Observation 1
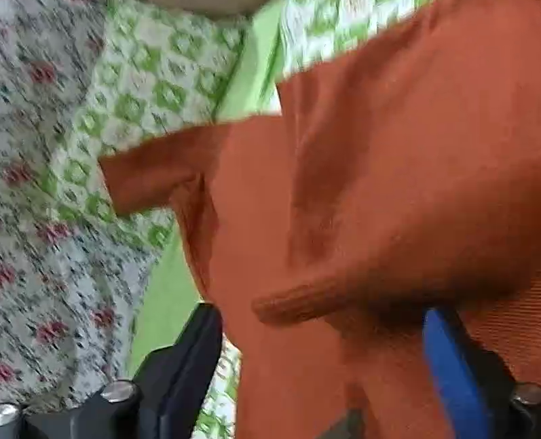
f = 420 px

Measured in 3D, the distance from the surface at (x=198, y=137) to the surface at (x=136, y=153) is 84 mm.
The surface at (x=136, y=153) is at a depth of 489 mm.
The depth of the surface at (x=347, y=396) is 179 mm.
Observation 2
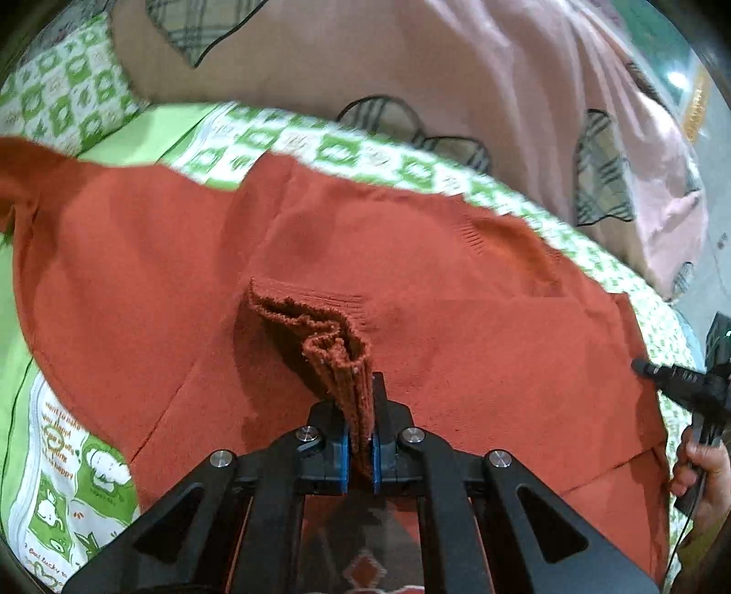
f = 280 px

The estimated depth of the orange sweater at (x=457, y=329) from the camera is 150 mm.
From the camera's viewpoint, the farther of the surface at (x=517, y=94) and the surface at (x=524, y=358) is the surface at (x=517, y=94).
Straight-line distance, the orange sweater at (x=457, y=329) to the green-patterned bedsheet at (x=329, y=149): 196 mm.
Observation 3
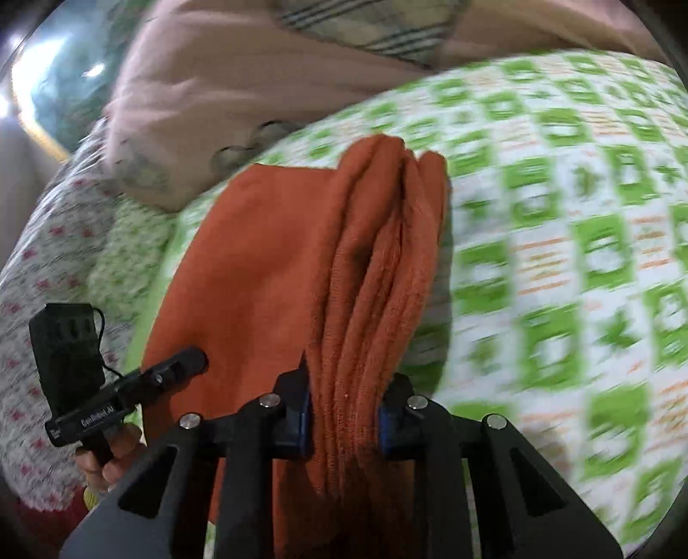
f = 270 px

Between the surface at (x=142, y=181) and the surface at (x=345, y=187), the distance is 627 mm.
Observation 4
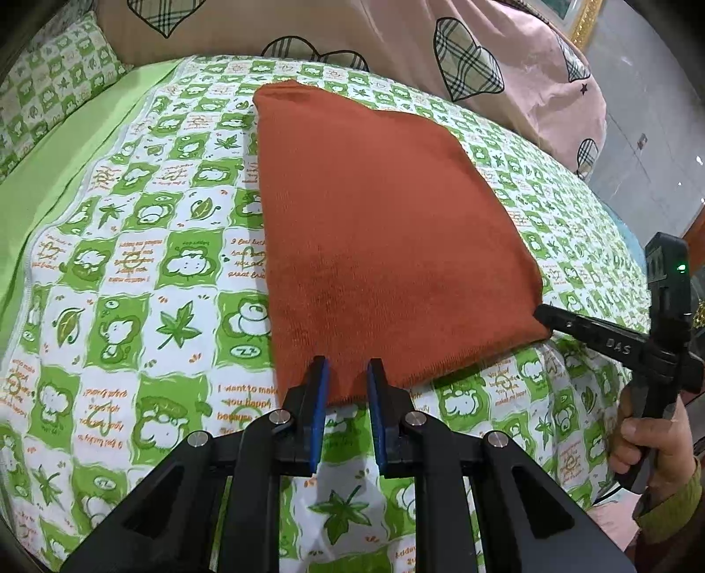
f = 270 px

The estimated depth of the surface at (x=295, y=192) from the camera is 170 mm.
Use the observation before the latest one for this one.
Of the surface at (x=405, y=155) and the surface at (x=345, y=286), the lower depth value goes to the surface at (x=345, y=286).
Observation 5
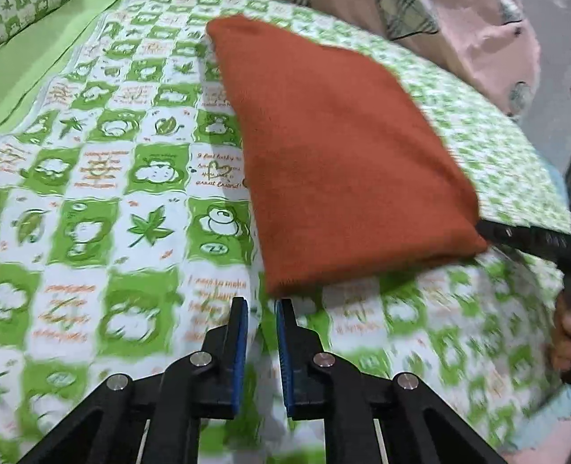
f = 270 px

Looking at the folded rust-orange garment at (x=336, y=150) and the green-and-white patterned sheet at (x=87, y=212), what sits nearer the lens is the green-and-white patterned sheet.
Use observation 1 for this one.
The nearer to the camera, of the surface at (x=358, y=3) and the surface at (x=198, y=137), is the surface at (x=358, y=3).
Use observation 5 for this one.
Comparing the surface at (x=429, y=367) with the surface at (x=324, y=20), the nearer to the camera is the surface at (x=429, y=367).
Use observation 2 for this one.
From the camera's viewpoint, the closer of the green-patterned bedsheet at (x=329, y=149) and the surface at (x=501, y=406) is the surface at (x=501, y=406).
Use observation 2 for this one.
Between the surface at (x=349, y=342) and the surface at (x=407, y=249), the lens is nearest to the surface at (x=349, y=342).
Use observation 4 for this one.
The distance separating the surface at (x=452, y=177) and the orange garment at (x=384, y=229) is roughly 126 mm.
